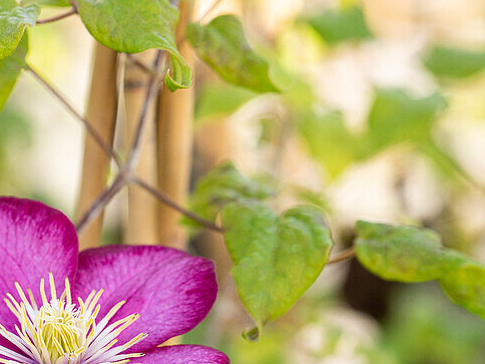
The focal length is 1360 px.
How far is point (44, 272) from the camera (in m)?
0.424
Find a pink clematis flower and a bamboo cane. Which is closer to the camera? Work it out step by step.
Pink clematis flower: at (48, 359), depth: about 40.8 cm
Bamboo cane: at (104, 126), depth: about 46.8 cm
Depths: 40.8 < 46.8
Closer to the camera: pink clematis flower
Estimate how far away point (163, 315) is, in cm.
41.6
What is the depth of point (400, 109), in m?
0.669
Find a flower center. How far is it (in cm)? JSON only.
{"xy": [58, 338], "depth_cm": 40.8}
